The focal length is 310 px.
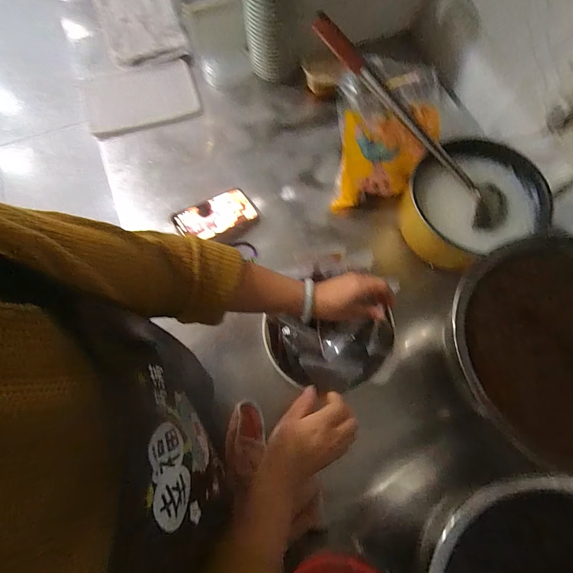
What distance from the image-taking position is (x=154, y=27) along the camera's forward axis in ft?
2.614

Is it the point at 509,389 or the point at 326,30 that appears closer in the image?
the point at 509,389

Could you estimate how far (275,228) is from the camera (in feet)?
2.089

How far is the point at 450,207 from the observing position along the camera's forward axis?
1.737ft

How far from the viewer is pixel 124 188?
666 millimetres

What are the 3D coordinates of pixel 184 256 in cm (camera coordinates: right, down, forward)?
(-12.0, -3.6, 36.8)

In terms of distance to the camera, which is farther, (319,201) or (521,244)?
(319,201)

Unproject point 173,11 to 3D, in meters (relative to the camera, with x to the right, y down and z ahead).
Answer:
(-0.274, -0.664, 0.755)

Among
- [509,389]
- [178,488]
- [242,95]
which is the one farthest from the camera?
[242,95]

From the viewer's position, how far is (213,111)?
75.8 centimetres

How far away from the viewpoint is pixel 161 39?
79.0 cm

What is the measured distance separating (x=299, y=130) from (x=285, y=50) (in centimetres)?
18.1

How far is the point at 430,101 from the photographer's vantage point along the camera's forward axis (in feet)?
1.670

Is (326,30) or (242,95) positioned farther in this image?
(242,95)

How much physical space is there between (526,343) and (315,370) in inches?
11.38

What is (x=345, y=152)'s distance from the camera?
0.588 metres

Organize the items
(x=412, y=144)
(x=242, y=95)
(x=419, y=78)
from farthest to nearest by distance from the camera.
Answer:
(x=242, y=95), (x=412, y=144), (x=419, y=78)

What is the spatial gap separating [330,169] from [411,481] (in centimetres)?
69.8

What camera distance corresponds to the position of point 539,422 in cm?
39.8

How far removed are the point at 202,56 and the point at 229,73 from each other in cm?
9.5

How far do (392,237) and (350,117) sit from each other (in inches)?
9.14

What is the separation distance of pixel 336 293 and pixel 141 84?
772 millimetres

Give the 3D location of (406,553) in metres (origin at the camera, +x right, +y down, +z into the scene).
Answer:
(0.191, 0.425, 0.496)
